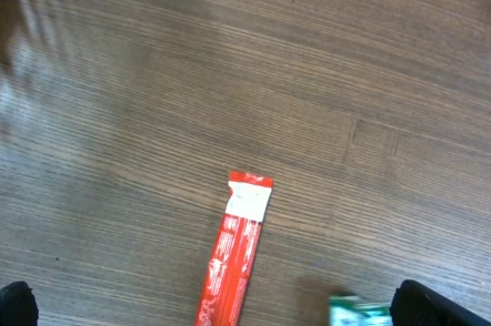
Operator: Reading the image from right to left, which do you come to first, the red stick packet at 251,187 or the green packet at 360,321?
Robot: the green packet
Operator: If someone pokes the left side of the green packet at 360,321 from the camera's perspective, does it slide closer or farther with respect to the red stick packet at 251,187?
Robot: farther
